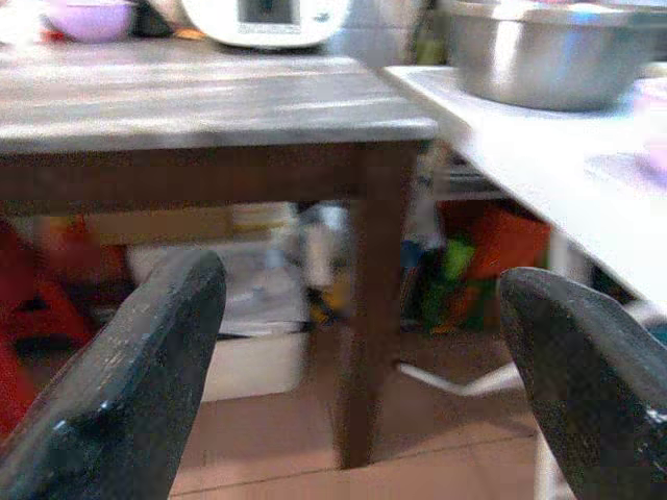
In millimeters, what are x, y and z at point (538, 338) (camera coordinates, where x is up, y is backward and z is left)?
(-18, -85, -41)

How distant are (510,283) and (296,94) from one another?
1.463 feet

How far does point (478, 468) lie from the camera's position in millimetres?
881

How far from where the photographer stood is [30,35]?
2.471 feet

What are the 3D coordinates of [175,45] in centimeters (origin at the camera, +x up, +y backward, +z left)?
(36.7, -75.6, 28.8)

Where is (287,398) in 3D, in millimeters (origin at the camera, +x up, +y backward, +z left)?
(-350, -993, 115)

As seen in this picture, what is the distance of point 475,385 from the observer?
2.716ft

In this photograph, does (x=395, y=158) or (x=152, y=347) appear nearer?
(x=152, y=347)

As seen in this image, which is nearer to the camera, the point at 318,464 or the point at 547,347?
the point at 547,347

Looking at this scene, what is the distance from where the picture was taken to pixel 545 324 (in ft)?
0.27

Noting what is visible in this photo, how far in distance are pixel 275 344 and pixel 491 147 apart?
0.60 meters

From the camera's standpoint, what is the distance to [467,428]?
95.0 centimetres

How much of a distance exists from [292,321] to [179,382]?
797 millimetres

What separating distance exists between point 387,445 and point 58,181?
80.1cm

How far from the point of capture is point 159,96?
1.518ft

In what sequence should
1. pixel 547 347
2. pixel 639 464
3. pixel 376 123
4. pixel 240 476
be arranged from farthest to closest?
pixel 240 476 → pixel 376 123 → pixel 547 347 → pixel 639 464

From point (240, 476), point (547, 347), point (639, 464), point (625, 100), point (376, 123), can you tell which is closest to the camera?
point (639, 464)

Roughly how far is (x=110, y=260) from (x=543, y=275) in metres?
1.07

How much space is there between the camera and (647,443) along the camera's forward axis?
5.9cm

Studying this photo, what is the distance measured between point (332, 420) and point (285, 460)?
0.447 feet

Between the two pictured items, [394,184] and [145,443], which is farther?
[394,184]

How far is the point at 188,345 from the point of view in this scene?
76 mm

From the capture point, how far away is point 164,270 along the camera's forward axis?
3.33 inches
